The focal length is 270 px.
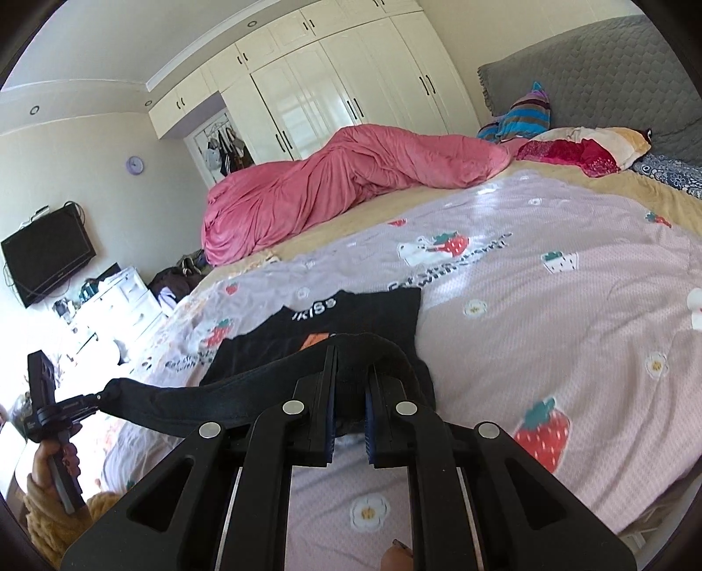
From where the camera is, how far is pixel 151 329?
1485mm

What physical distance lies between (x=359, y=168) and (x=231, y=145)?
8.537 ft

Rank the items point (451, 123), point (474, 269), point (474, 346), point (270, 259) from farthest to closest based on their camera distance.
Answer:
1. point (451, 123)
2. point (270, 259)
3. point (474, 269)
4. point (474, 346)

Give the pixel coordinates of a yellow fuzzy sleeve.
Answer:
(57, 527)

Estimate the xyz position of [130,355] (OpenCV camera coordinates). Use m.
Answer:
(-1.374, 0.421, 1.236)

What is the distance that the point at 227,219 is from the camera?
4.430 feet

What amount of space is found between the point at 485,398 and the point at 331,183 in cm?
119.5

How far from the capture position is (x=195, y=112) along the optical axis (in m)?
2.303

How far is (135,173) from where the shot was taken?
6.402 feet

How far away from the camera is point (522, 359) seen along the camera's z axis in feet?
0.748

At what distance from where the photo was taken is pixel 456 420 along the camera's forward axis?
0.674ft

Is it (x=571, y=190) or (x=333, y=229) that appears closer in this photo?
(x=571, y=190)

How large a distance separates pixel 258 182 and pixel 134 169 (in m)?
1.916

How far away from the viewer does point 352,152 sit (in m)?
1.192

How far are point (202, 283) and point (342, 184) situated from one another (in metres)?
0.892

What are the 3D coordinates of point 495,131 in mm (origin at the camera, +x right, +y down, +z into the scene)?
(829, -889, 1174)

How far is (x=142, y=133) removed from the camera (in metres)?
2.053

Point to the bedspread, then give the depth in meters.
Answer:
[548,316], 0.251 meters

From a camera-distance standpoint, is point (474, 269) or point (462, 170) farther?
point (462, 170)
